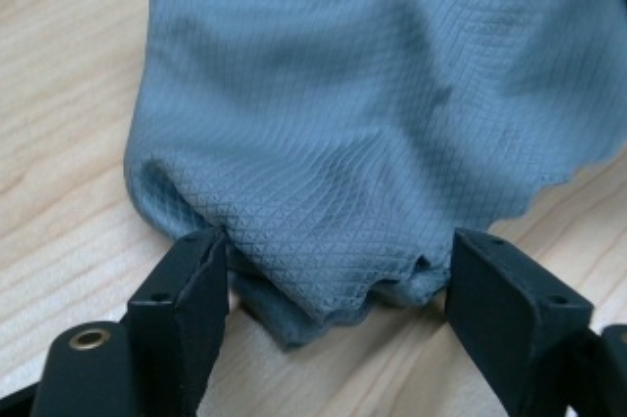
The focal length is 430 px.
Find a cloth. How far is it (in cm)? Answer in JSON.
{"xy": [373, 128], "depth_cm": 11.3}
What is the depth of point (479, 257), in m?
0.079
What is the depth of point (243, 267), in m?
0.093
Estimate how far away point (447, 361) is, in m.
0.103
